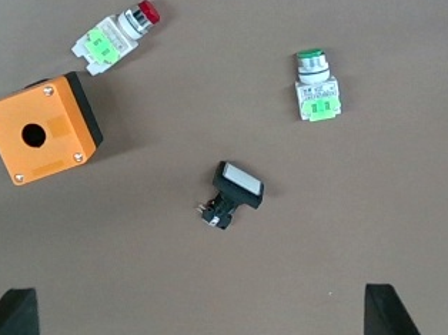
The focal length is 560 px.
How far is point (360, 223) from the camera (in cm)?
56.3
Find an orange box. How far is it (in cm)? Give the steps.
Pixel: (43, 127)
Edges: (26, 89), (61, 170)
Apparent size = √((61 - 26)² + (170 - 89)²) = 88 px
True size ≈ 7.6 cm
Distance from the camera = focal length × true size / apparent size = 560 × 7.6 / 88 = 48.4 cm
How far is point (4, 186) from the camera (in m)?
0.556
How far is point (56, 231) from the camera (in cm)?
56.6
